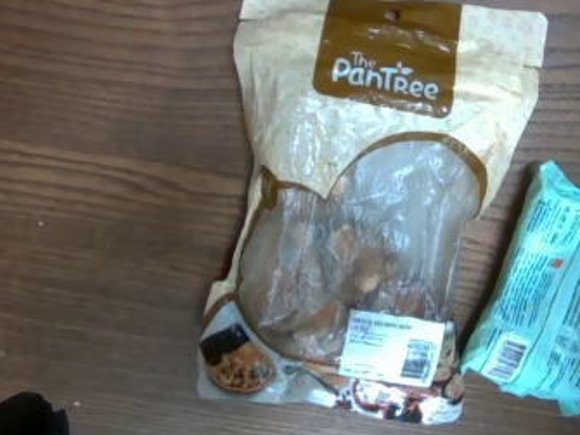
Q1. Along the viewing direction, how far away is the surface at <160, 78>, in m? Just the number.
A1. 0.312

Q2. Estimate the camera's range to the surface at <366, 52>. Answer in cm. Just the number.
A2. 28.2

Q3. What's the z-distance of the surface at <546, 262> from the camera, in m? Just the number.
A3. 0.286

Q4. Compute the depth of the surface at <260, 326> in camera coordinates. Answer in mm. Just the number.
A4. 294

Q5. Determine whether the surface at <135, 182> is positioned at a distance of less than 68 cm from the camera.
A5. Yes.

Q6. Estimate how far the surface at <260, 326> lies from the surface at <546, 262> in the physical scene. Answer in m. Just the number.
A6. 0.154

